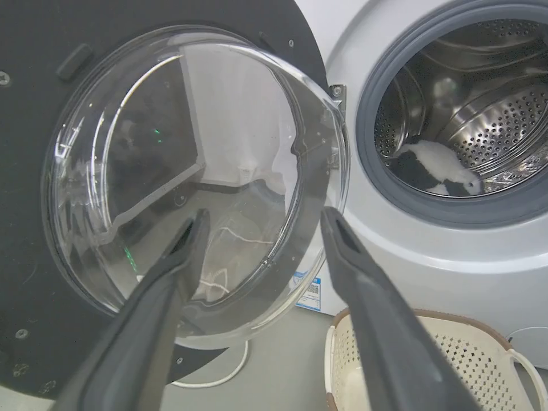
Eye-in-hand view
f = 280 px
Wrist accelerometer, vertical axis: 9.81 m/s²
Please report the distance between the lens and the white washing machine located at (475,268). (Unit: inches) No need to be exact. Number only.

19

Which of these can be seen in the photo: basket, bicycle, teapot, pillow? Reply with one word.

Basket

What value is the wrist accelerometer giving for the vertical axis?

9.81 m/s²

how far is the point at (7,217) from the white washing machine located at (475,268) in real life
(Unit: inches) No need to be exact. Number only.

24

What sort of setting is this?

A laundry area

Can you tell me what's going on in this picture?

A gripper is held in front of an open front-loading machine with a black and white item in its metal drum, and a cream-coloured container sits below.

